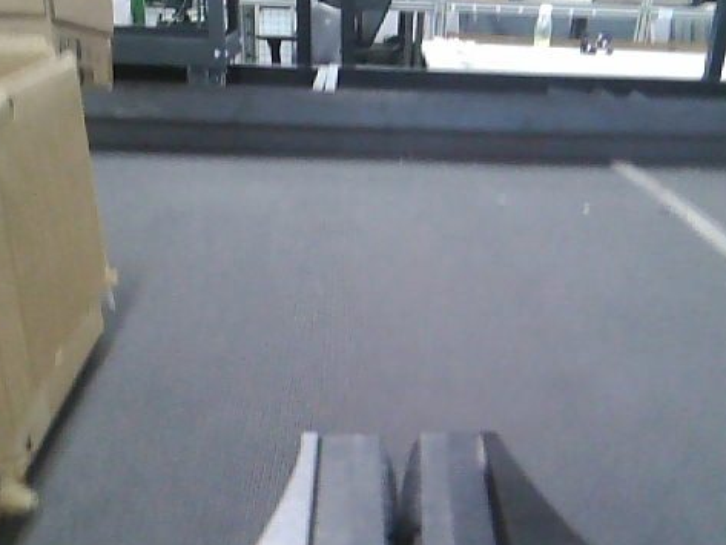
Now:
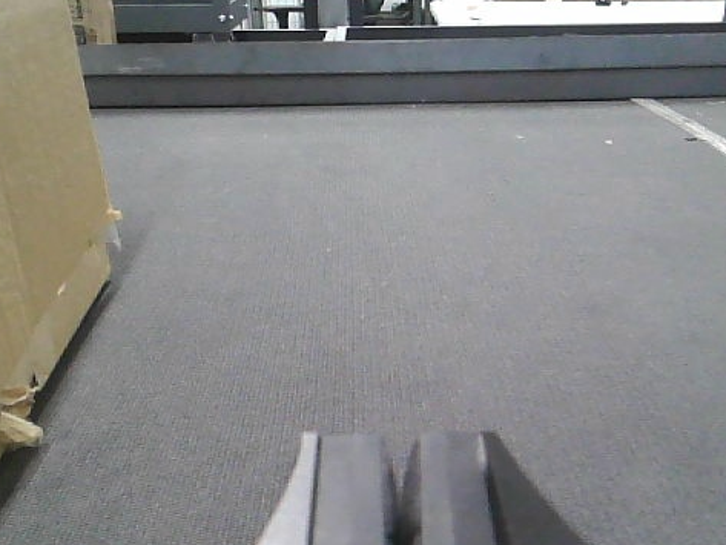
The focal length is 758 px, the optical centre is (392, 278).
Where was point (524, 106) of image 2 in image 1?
[507, 166]
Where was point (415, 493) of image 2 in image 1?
on the gripper
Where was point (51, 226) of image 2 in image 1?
[54, 295]
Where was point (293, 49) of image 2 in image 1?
[286, 101]
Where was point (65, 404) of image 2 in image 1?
[59, 467]
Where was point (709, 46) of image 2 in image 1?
[686, 116]
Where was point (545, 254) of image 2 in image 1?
[522, 325]
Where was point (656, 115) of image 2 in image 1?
[632, 184]
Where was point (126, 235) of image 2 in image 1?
[120, 291]
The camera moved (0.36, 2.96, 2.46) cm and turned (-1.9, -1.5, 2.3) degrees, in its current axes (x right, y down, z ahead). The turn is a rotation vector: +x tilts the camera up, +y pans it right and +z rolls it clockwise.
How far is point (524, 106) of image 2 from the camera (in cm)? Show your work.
In image 1: (507, 166)
Lens distortion: small
With the camera's turn undone = (507, 166) rotated by (1.9, 1.5, -2.3) degrees = (523, 135)
Parallax in y = 135 − 106 = 29 px
Pixels from centre = 135 − 278 = -143 px
Depth = (focal length × move down − pixels from centre × move ahead) ÷ parallax = (758 × 2.96 − (-143) × 2.46) ÷ 29 = (2243.68 − (-351.78)) ÷ 29 = 2595.46 ÷ 29 = 89.5 cm
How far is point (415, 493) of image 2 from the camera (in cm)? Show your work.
In image 1: it moves with the camera, so can't triangulate
Estimated depth ≈ 9.5 cm
